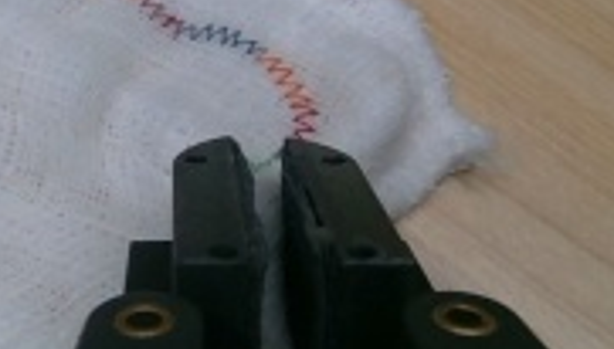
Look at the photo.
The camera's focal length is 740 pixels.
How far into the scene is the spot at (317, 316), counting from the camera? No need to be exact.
8 centimetres

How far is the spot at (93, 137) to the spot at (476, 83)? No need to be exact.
7 centimetres

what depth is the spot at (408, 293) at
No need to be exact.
8 centimetres

